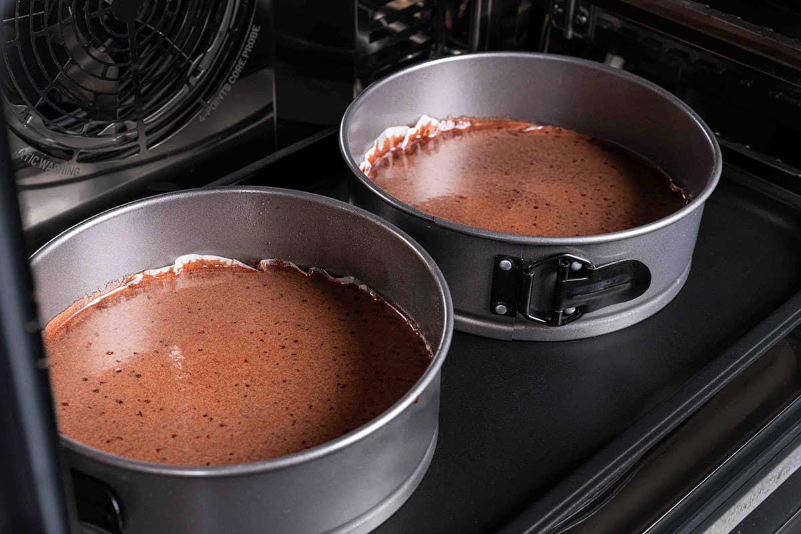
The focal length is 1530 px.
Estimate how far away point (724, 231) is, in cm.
92.4
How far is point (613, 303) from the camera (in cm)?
82.1
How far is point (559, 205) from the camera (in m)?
0.911
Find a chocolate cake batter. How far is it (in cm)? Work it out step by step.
Location: (227, 365)
Opposite edges: (51, 374), (429, 352)
Apparent size = √((429 - 51)² + (374 - 352)²) = 379 px
Physical size ≈ 19.5 cm
Depth = focal length · physical size / apparent size = 1530 · 19.5 / 379 = 78.7 cm
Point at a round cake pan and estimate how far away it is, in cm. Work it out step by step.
Location: (545, 264)
Opposite edges: (362, 95), (689, 270)
Apparent size = √((689 - 362)² + (270 - 95)²) = 371 px
Physical size ≈ 20.4 cm
Depth = focal length · physical size / apparent size = 1530 · 20.4 / 371 = 84.1 cm
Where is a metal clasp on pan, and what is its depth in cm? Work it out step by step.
Location: (562, 288)
Opposite edges: (492, 292), (650, 280)
Apparent size = √((650 - 492)² + (292 - 280)²) = 158 px
Physical size ≈ 8.3 cm
Depth = focal length · physical size / apparent size = 1530 · 8.3 / 158 = 80.4 cm
